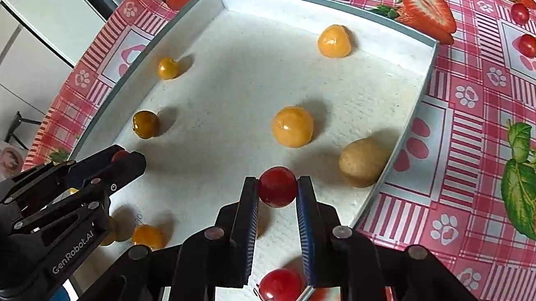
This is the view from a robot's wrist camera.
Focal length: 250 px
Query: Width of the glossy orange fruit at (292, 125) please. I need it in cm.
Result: 2.4 cm
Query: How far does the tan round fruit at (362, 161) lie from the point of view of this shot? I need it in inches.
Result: 4.7 in
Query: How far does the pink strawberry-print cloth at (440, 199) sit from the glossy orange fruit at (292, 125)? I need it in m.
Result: 0.101 m
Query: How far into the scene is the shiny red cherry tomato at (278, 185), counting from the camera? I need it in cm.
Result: 12.4 cm
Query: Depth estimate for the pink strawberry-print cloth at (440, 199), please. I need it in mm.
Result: 122 mm
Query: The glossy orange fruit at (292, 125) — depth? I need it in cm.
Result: 14.1 cm
